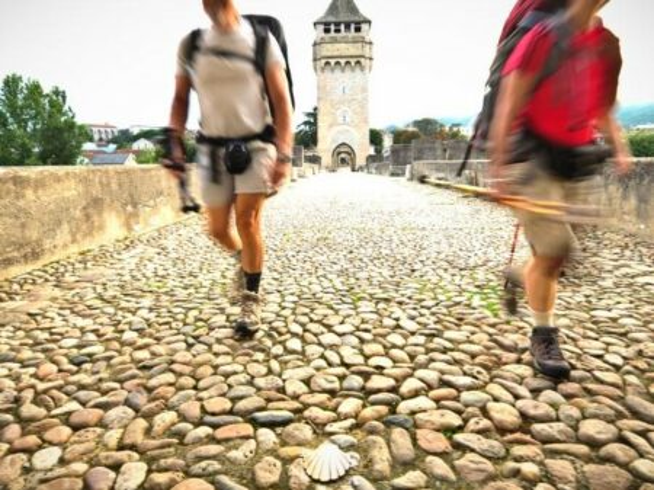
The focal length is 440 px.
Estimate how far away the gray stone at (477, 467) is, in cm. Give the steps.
Edge pixels: (454, 467), (495, 467)
Actual size: about 14.8 cm
Apparent size = 495 - 454 = 41 px
Distance = focal length * actual size / apparent size = 440 * 14.8 / 41 = 158.8 cm
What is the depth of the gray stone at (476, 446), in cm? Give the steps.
Edge pixels: (452, 436), (506, 453)
Actual size: about 21.9 cm
Apparent size = sqrt((506 - 452)^2 + (453 - 436)^2) = 57 px
Distance = focal length * actual size / apparent size = 440 * 21.9 / 57 = 169.1 cm
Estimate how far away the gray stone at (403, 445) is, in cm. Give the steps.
Edge pixels: (396, 427), (406, 463)
Actual size: about 14.5 cm
Apparent size = sqrt((406 - 396)^2 + (463 - 427)^2) = 37 px
Distance = focal length * actual size / apparent size = 440 * 14.5 / 37 = 172.4 cm
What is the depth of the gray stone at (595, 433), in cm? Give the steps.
Edge pixels: (577, 428), (618, 436)
Actual size: about 16.6 cm
Apparent size = sqrt((618 - 577)^2 + (436 - 428)^2) = 42 px
Distance = focal length * actual size / apparent size = 440 * 16.6 / 42 = 173.9 cm
